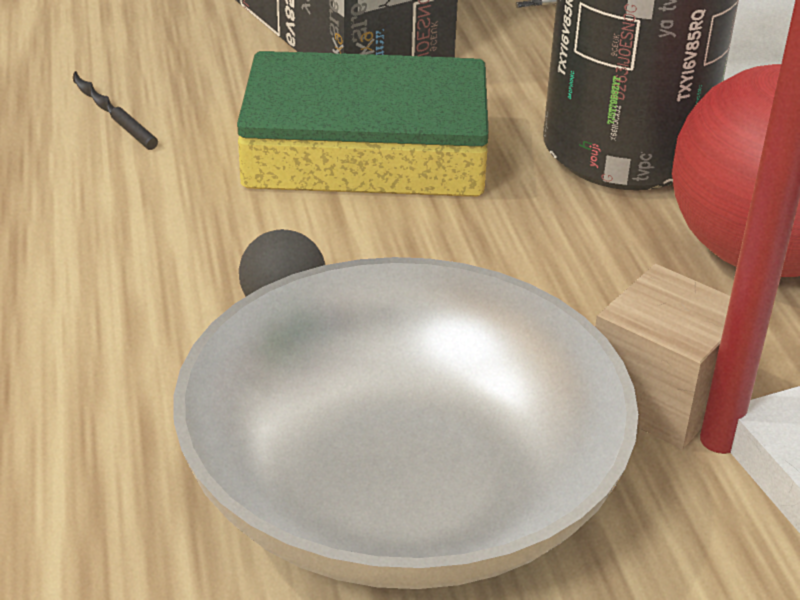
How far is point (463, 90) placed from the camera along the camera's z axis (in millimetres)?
494

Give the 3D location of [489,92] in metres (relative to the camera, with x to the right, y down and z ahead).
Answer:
(0.037, -0.086, 0.551)

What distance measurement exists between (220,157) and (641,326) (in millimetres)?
197

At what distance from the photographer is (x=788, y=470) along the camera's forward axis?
1.182ft

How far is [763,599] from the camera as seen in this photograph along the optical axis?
34.1cm

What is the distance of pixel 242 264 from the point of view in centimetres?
41.8

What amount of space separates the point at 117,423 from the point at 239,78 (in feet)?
0.695

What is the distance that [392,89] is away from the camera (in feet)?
1.620

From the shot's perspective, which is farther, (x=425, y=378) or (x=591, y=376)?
(x=425, y=378)

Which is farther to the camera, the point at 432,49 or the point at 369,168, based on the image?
the point at 432,49

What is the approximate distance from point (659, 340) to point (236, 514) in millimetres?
130

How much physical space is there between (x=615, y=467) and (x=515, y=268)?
13.3 centimetres

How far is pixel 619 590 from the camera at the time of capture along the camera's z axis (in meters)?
0.343

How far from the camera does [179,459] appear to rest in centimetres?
37.7

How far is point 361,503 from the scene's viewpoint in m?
0.359

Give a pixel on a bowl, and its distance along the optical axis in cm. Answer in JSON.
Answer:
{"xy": [405, 420], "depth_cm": 38.6}

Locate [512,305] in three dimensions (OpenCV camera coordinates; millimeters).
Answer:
(33, 2, 394)

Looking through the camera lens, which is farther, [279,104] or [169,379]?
[279,104]

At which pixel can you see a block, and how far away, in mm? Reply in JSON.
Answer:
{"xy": [667, 348], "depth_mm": 369}
